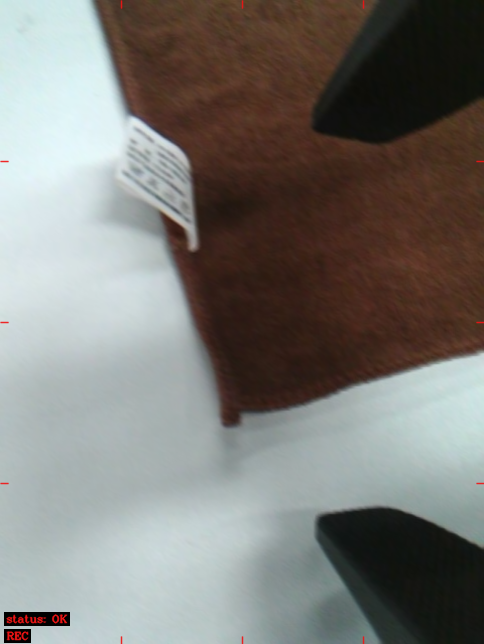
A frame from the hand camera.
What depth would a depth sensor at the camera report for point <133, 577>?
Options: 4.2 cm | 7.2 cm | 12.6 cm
12.6 cm

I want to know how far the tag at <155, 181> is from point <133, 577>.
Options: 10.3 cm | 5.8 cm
10.3 cm

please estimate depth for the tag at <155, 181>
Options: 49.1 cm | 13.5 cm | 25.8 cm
13.5 cm

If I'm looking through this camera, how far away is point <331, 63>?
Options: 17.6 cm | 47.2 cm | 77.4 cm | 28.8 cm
17.6 cm

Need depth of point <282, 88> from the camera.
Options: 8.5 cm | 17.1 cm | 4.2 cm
17.1 cm

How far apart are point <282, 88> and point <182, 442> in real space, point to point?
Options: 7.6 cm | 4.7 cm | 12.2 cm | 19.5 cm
12.2 cm

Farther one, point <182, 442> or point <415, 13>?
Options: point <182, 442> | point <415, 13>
point <182, 442>

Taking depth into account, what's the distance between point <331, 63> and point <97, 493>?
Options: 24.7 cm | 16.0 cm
16.0 cm

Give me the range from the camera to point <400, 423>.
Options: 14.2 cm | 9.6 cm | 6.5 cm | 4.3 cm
14.2 cm

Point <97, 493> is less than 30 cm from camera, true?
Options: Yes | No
Yes

